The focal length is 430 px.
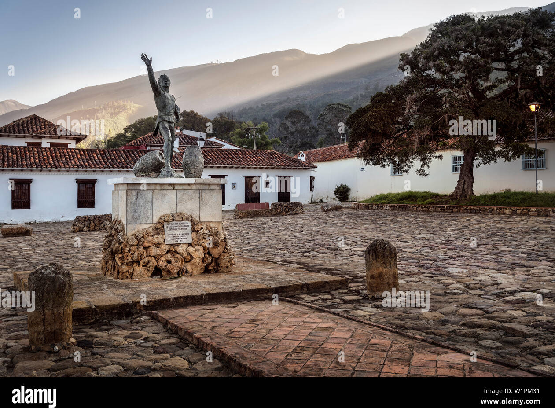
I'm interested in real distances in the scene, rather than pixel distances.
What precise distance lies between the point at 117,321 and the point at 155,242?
1812mm

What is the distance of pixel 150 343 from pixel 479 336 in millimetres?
2844

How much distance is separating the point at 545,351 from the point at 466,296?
1818 millimetres

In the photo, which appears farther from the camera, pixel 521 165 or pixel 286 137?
pixel 286 137

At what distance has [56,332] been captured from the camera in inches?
140

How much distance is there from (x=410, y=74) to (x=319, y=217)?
26.1 feet

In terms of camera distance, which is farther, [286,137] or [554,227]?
[286,137]

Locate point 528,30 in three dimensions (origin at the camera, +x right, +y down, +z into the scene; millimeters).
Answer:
(10424, -7225, 18072)

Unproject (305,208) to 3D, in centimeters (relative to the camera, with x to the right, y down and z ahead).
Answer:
(177, 28, 2724)

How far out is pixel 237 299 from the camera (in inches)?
202

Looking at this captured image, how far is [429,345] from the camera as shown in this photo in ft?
11.3

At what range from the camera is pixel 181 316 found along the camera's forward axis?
4.38 meters

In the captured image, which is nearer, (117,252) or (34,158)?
(117,252)

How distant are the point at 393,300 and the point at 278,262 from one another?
3.28m

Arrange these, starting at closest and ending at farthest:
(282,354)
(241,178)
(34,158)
(282,354) → (34,158) → (241,178)

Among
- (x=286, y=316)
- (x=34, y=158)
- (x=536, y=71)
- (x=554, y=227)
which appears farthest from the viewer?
(x=34, y=158)

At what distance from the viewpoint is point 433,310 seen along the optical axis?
15.2ft

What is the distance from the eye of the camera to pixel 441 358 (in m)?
3.13

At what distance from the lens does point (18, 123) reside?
28852 mm

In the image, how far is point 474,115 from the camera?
17922 millimetres

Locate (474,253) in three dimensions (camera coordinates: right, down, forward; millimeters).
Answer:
(3804, 960, 8369)

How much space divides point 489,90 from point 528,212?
646 centimetres

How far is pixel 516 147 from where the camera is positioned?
17.8 metres
